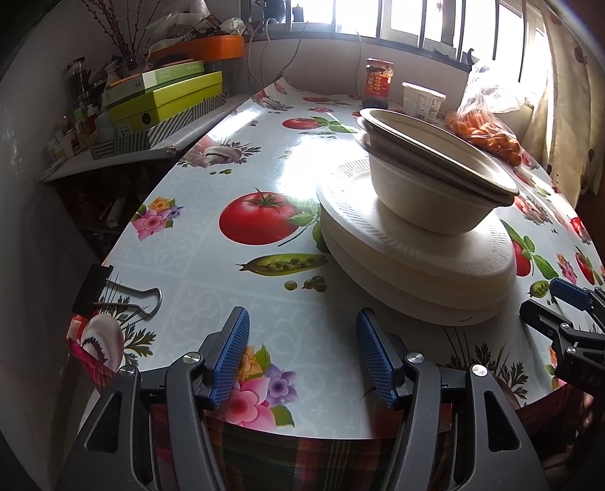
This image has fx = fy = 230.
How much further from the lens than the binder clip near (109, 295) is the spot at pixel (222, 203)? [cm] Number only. 6.9
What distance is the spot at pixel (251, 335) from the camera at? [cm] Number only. 12.2
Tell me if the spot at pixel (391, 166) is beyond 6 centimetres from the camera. Yes
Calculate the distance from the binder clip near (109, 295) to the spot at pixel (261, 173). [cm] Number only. 18.9
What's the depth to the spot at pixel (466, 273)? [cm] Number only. 10.4
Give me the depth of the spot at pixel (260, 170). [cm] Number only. 24.0
